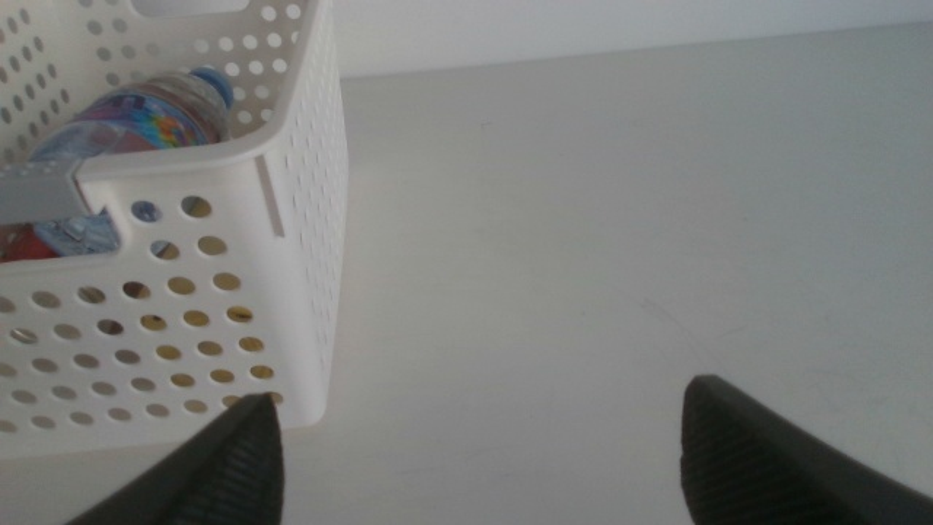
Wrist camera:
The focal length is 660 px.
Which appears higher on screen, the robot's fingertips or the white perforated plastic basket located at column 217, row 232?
The white perforated plastic basket located at column 217, row 232.
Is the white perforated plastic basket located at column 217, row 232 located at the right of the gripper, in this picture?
Nope
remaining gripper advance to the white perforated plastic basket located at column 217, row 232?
Approx. 9.6 cm.
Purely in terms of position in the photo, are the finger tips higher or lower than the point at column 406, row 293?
Lower.
